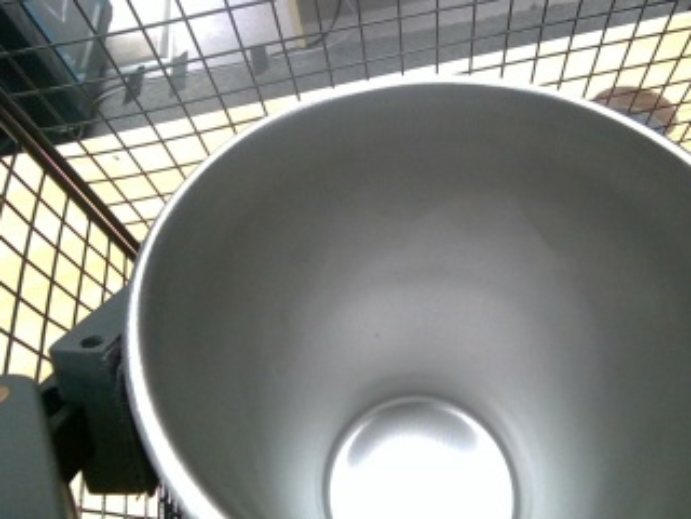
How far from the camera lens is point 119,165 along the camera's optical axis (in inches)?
12.07

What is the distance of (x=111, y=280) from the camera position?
257 millimetres

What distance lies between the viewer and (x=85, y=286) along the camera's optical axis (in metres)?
0.257

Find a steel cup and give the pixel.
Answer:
(467, 282)

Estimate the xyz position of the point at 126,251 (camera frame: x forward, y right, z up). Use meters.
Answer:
(0.204, -0.091, 0.003)

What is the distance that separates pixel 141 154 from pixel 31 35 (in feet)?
3.592

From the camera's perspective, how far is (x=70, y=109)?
125.1 cm

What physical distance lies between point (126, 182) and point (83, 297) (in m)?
0.079

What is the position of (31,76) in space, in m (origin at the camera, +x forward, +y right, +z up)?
(1.146, -0.726, 0.424)

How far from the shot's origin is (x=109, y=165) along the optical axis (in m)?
0.308

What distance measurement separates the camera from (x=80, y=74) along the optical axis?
133.0 centimetres

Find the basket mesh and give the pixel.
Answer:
(35,217)

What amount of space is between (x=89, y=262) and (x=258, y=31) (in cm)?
124.1

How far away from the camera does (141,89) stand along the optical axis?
1431mm

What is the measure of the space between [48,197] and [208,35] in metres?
1.219

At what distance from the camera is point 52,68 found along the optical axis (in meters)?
1.186
